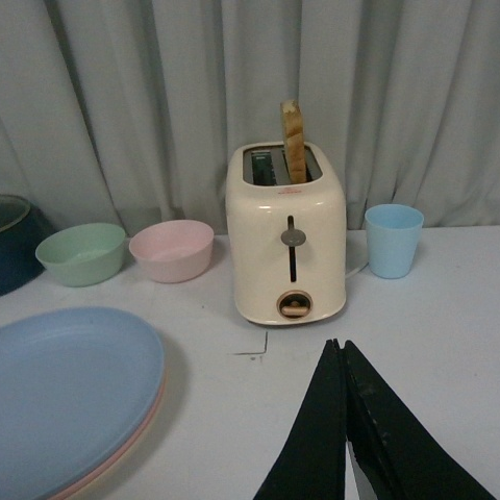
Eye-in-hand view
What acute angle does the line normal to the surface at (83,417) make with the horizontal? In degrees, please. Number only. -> 85
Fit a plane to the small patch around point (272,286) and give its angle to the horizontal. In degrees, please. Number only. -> 86
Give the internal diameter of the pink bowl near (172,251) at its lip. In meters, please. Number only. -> 0.11
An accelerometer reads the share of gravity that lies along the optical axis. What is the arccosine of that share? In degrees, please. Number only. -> 60
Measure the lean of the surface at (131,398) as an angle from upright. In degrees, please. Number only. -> 61
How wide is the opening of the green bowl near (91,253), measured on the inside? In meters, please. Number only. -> 0.10
